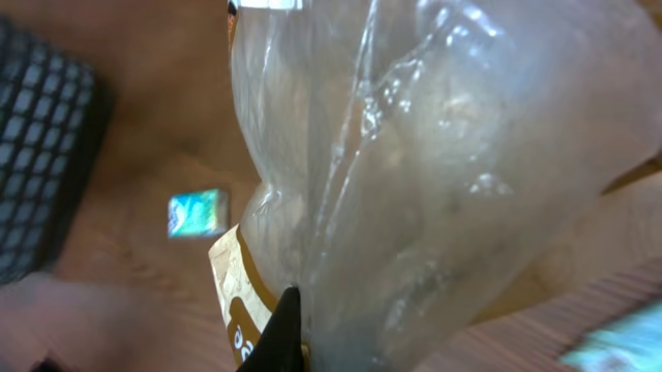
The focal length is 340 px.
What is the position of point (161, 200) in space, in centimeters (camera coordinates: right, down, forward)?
(-23.8, 2.3, 47.9)

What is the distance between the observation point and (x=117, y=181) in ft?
1.695

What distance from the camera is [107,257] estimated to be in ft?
1.629

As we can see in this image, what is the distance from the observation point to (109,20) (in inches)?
23.50

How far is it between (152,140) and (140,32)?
0.668 ft

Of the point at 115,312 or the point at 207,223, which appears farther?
the point at 115,312

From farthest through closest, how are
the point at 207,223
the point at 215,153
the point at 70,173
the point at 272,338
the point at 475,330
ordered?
1. the point at 70,173
2. the point at 215,153
3. the point at 207,223
4. the point at 475,330
5. the point at 272,338

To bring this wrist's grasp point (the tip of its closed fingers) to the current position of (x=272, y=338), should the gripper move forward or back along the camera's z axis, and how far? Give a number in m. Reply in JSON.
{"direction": "back", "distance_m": 0.029}

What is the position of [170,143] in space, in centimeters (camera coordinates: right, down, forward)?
(-23.3, -6.1, 49.3)

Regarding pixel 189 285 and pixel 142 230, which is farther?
pixel 142 230

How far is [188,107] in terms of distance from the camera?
1.619 feet

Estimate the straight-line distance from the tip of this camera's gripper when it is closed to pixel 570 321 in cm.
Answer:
30.9

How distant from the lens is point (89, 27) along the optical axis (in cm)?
61.2

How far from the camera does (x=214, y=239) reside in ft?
1.432

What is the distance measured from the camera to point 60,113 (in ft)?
1.532

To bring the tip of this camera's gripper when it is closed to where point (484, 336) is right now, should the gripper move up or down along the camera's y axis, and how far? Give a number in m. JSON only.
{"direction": "down", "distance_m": 0.110}

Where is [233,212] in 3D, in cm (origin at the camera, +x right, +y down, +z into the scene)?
(-12.3, 3.6, 43.5)

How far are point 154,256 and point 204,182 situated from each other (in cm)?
12.7

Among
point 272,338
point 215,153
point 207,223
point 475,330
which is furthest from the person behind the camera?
point 215,153

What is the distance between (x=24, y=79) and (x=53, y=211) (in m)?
0.193

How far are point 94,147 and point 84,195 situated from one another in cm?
8.0

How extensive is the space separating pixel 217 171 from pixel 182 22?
26.6 cm

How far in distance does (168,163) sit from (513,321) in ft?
1.544

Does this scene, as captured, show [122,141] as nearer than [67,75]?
No

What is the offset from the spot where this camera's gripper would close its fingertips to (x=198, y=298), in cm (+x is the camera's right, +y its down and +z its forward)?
(-16.7, 11.1, 33.5)

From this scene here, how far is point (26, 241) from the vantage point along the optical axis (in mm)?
476

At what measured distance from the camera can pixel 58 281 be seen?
0.524m
